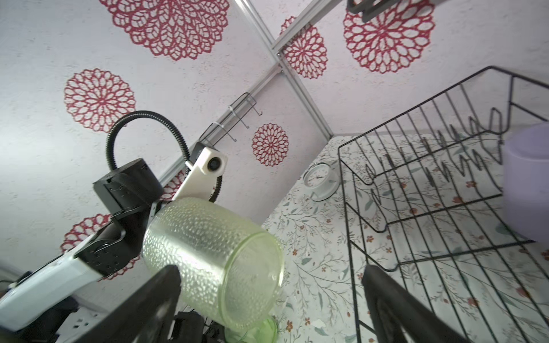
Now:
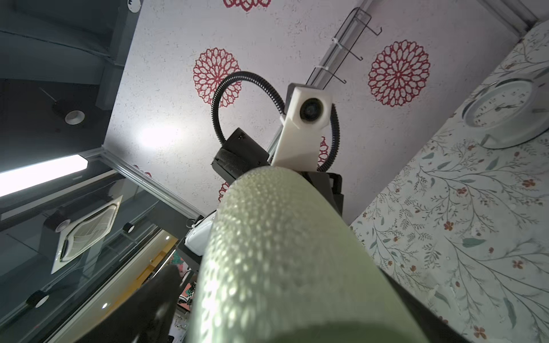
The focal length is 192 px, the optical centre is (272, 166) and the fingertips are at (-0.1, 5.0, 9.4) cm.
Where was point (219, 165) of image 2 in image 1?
[108, 190]
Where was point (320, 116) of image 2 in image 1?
[219, 168]
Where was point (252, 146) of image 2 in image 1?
[150, 176]
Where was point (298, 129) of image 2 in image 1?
[204, 174]
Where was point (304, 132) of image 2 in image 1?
[207, 177]
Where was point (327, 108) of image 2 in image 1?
[224, 164]
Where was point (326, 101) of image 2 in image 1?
[224, 160]
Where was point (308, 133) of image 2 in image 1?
[210, 178]
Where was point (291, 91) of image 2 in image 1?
[201, 148]
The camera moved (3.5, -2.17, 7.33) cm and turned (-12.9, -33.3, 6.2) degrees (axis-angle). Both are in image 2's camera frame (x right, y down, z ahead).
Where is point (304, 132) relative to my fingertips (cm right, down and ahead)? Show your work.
Same point in image 1: (207, 177)
Lens distortion: small
With the camera's turn undone = (207, 177) rotated by (12.9, 33.3, -6.2) degrees = (321, 133)
Parallax in x = 321 − 304 = 17 px
Pixels from centre = 321 − 272 = 49 px
Depth = (focal length × move right − pixels from centre × move ahead) / parallax = (192 × 3.5 − 49 × 7.33) / 17 = (672 − 359.17) / 17 = 312.83 / 17 = 18.4 cm
Right of the camera ≈ 3.0 cm
Down from the camera ≈ -3.1 cm
Offset = (right, down, depth) − fingertips = (3.0, -3.1, 18.4) − (-0.1, 5.0, 9.4) = (3.1, -8.1, 9.0) cm
Between the fingers? no
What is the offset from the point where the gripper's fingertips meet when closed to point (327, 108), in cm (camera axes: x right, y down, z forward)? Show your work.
Same point in image 1: (224, 164)
Lens distortion: small, but non-square pixels can throw off triangulation
Depth ≈ 16.8 cm
Right of the camera ≈ 4.8 cm
Down from the camera ≈ -4.8 cm
Offset = (right, down, depth) − fingertips = (4.8, -4.8, 16.8) − (-0.1, 5.0, 9.4) = (4.9, -9.8, 7.4) cm
Between the fingers? no
